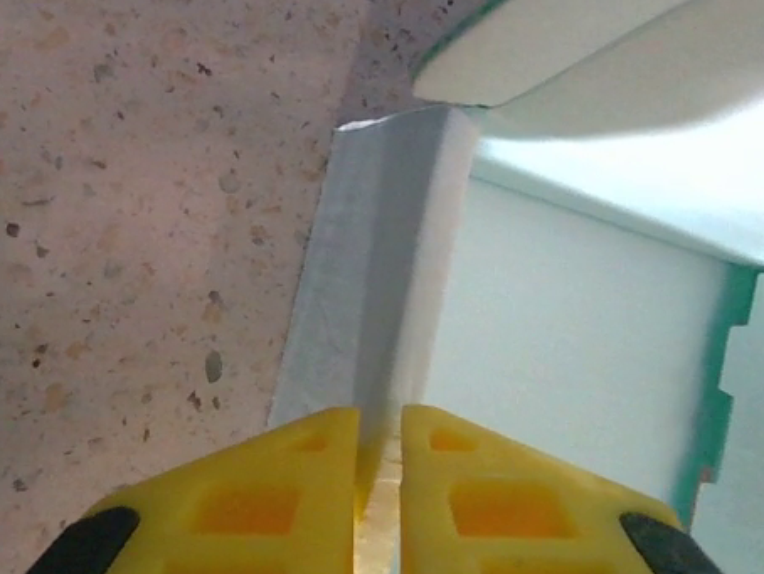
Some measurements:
Robot, how far are your fingertips from the paper box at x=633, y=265 (cm)? Just the number. -> 11.3
